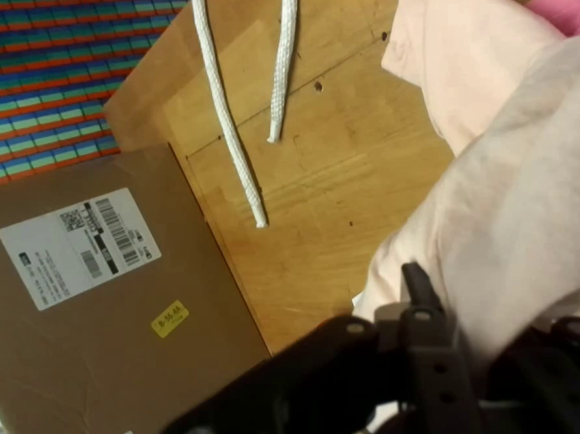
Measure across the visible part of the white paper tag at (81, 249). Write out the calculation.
Real size ≈ 10.2 cm
Edges: (63, 208), (98, 285)
Apparent size = √((98 - 63)² + (285 - 208)²) = 85 px
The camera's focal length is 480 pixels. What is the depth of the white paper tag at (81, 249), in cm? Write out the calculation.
Distance = focal length · real size / apparent size = 480 · 10.2 / 85 = 57.6 cm
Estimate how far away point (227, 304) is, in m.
0.685
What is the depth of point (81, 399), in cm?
54.9
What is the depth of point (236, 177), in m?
0.596
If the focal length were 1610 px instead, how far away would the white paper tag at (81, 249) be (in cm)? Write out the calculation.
Distance = focal length · real size / apparent size = 1610 · 10.2 / 85 = 193.2 cm
